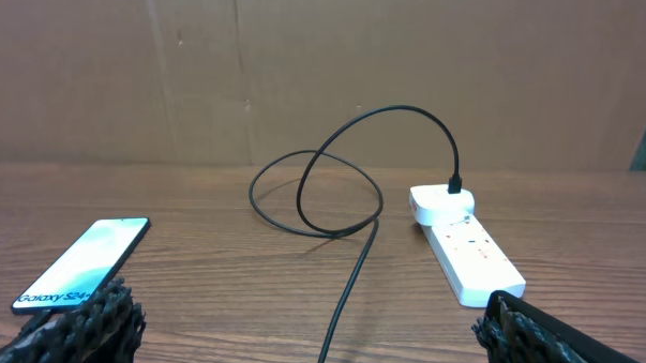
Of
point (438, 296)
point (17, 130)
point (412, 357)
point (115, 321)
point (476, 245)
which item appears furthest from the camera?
point (17, 130)

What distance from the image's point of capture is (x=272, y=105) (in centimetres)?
60.0

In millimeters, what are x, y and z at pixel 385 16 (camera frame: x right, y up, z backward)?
(94, 250, -526)

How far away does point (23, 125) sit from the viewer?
2.161 ft

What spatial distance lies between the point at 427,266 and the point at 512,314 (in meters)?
0.317

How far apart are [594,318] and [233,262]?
358 mm

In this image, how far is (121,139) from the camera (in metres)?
0.653

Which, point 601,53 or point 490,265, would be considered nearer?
point 490,265

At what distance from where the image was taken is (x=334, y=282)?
1.199 feet

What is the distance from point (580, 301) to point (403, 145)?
1.141 ft

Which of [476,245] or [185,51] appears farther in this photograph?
[185,51]

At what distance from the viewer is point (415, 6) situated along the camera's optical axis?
0.516m

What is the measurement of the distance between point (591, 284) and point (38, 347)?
1.459 ft

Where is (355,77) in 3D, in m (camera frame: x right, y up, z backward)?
(0.052, 0.170, -0.570)

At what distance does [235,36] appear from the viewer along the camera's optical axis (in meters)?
0.555

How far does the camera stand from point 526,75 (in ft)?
1.795

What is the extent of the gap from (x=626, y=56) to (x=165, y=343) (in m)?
0.713

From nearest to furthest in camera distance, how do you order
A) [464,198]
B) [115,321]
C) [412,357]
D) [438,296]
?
[115,321] → [412,357] → [438,296] → [464,198]

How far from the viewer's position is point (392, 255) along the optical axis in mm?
403

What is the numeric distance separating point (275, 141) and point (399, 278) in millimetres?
355

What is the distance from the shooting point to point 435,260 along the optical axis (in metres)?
0.394

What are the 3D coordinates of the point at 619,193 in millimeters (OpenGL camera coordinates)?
(449, -18, -529)

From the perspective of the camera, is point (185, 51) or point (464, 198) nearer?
point (464, 198)
